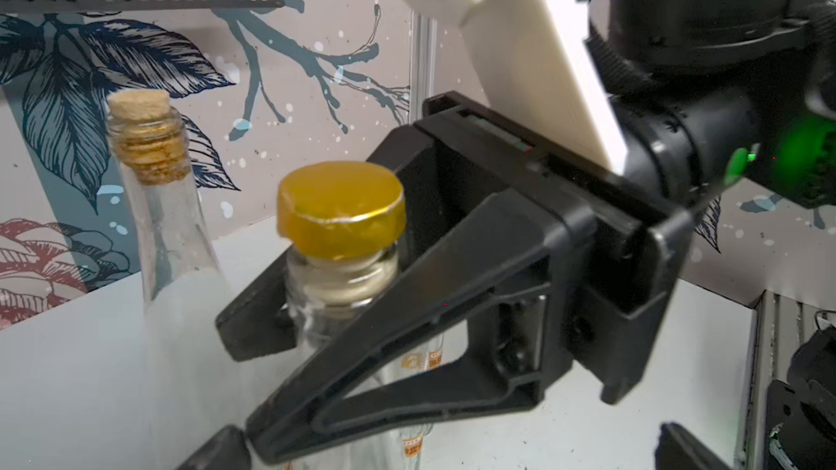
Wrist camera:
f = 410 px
### Is the gripper going to be short of the bottle at (360, 201) even after moving 40 millimetres in the direction it points? Yes or no?
No.

### In the end effector frame, what up/down move lines me up with the bottle at (360, 201) in millimetres?
Up 46 millimetres.

### The bottle at (360, 201), left or right of the fingertips, and how much in millimetres?
Left 21 millimetres.

